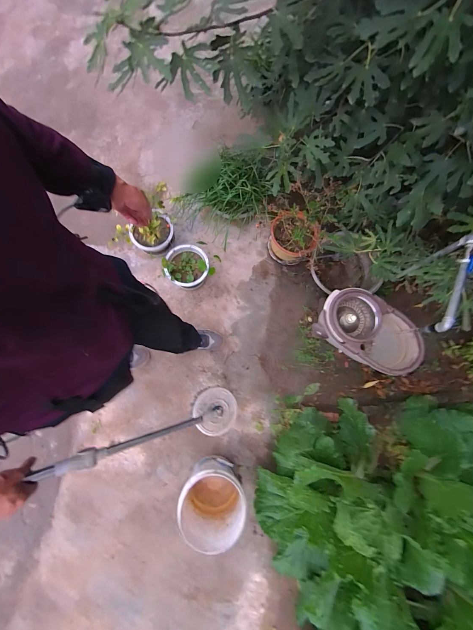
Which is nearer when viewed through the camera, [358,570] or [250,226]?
[358,570]

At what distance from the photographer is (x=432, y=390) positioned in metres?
1.361

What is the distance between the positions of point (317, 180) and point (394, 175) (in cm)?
32.3

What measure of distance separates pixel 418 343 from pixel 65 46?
3032 millimetres

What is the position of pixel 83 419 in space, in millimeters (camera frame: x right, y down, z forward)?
(-751, 502, 1263)

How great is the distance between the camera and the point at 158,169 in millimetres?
1570

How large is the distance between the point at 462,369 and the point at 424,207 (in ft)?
2.781

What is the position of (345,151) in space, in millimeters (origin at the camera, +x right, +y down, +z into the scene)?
(517, -785, 1205)

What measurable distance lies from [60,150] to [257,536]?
1.578m

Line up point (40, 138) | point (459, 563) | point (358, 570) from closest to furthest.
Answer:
point (40, 138), point (358, 570), point (459, 563)

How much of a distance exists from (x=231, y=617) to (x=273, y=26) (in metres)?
2.441

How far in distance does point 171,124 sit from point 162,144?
6.37 inches

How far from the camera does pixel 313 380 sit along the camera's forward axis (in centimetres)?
136.3

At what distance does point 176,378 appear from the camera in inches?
52.32

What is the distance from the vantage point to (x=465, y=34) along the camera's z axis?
0.666 metres

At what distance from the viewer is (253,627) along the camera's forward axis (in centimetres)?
115.7

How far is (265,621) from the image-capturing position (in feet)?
3.856

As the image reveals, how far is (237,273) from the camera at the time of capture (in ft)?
4.776

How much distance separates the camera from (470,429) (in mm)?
1202

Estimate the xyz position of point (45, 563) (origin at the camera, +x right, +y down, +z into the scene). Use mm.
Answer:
(-821, 1053, 1136)

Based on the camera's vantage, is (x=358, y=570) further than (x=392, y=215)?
No

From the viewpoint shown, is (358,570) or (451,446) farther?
(451,446)

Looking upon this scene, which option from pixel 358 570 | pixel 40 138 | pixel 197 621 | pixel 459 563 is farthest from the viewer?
pixel 197 621
